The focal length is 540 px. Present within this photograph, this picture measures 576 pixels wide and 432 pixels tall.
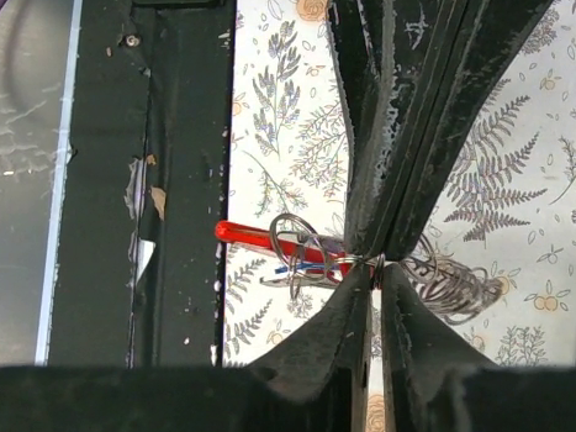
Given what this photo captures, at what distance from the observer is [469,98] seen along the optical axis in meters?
0.106

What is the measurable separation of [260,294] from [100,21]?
25.2cm

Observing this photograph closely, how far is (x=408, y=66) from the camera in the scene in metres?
0.105

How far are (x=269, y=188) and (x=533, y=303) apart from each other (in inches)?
8.12

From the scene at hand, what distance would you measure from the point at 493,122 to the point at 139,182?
0.266 meters

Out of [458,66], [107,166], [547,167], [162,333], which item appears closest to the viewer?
[458,66]

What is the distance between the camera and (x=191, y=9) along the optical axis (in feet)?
1.432

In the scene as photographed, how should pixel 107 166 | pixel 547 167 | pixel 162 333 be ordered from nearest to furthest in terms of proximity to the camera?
pixel 547 167 → pixel 162 333 → pixel 107 166

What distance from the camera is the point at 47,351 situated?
40.8 centimetres

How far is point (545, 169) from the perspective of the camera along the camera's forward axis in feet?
1.192

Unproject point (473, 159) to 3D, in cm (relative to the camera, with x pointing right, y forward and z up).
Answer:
(13.6, 37.5, 4.1)

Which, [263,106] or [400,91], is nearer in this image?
[400,91]

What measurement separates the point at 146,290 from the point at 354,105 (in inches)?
11.69

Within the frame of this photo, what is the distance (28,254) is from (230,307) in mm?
154

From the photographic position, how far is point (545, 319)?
346 mm

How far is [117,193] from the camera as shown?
418 millimetres

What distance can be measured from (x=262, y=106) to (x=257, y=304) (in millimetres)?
147

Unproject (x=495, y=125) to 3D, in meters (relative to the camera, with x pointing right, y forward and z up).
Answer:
(0.153, 0.376, 0.067)

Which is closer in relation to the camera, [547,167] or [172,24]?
[547,167]

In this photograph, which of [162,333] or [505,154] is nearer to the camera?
[505,154]

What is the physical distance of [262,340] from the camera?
38.2 cm

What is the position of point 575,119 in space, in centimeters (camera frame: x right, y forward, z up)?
(21.2, 36.5, 7.2)

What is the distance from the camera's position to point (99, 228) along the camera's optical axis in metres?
0.416
